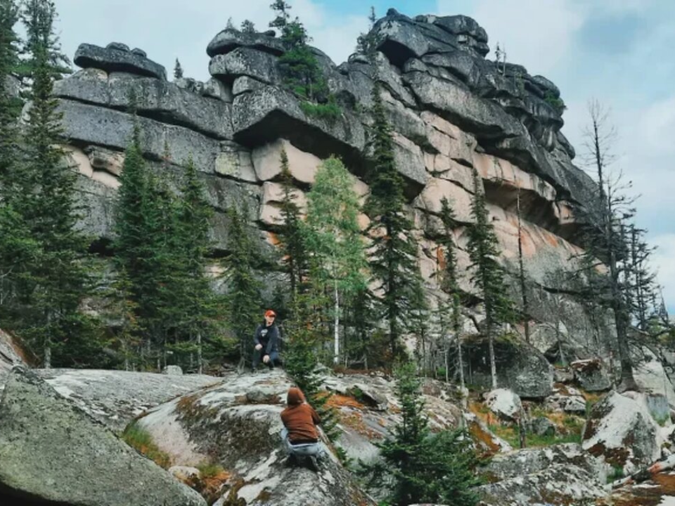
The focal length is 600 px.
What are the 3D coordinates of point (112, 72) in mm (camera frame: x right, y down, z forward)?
(-21859, -17492, 57423)

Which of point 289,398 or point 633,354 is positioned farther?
point 633,354

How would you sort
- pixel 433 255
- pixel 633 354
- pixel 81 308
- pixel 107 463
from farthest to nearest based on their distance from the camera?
pixel 433 255
pixel 633 354
pixel 81 308
pixel 107 463

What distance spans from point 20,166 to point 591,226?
3613cm

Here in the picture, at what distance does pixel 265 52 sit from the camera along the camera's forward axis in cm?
6322

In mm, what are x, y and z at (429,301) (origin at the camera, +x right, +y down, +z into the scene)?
(7389, 3856, 48261)

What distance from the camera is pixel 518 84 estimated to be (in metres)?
79.9

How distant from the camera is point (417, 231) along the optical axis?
60.6 metres

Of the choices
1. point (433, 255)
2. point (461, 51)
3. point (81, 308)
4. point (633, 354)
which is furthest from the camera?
point (461, 51)

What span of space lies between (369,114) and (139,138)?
79.5 ft

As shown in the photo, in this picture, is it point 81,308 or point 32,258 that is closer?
point 32,258

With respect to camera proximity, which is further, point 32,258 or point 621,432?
point 32,258

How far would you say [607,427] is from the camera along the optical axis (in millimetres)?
16025

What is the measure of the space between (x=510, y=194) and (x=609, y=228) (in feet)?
123

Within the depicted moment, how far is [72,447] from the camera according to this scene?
6388 mm

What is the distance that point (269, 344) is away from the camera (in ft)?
46.1

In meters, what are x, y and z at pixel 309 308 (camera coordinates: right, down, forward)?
(-1.53, 3.05, 32.69)

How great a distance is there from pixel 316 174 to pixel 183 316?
1220cm

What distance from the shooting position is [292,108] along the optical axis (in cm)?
5552

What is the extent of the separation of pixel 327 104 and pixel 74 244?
119 feet

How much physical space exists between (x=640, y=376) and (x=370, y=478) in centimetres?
3271

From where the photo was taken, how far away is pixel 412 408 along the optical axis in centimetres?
955

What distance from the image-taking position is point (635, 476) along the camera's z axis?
10.9 meters
